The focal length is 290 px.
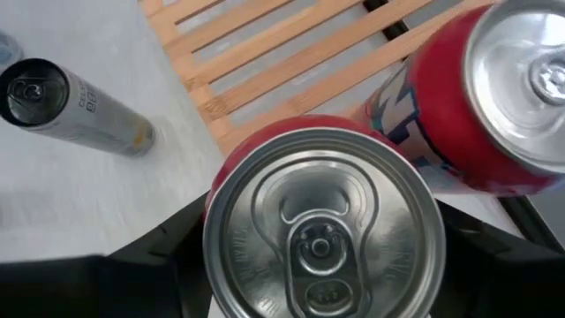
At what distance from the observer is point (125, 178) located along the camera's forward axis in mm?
363

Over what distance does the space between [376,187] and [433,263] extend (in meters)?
0.022

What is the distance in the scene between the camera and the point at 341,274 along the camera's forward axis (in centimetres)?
6.8

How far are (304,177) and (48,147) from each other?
0.425 metres

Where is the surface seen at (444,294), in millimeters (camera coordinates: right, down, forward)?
(41, 34, 72)

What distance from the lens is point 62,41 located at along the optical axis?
0.387 metres

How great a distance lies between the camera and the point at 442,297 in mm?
72

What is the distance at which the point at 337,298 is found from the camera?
0.068 meters

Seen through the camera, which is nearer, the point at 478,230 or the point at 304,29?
the point at 478,230

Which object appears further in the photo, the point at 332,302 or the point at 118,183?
the point at 118,183

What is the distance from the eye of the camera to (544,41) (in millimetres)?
92

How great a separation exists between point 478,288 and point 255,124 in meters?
0.164

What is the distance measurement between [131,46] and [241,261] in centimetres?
41.4

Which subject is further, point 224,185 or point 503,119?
point 503,119

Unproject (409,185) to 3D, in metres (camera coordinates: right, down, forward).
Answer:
(0.032, 0.007, 0.071)

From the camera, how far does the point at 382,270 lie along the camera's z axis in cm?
6.9

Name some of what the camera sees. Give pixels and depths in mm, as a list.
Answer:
- red can (322, 230): 70 mm

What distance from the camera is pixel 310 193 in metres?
0.071
